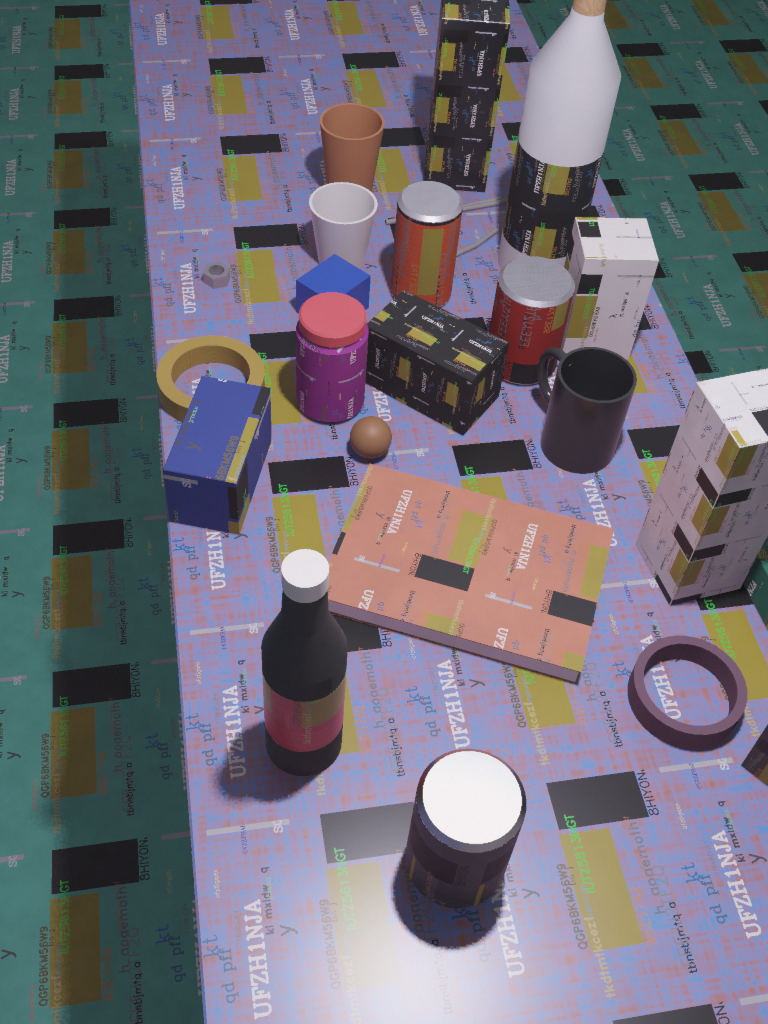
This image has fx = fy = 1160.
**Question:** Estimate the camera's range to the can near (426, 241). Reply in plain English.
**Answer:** I'd estimate 45.6 in.

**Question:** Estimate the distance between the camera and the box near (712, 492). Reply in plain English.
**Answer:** Around 35.5 in.

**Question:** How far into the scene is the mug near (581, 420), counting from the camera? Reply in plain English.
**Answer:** Roughly 41.3 in.

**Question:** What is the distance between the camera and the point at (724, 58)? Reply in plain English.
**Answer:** The camera is 128.2 in from the point at (724, 58).

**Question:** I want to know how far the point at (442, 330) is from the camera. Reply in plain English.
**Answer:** Roughly 43.6 in.

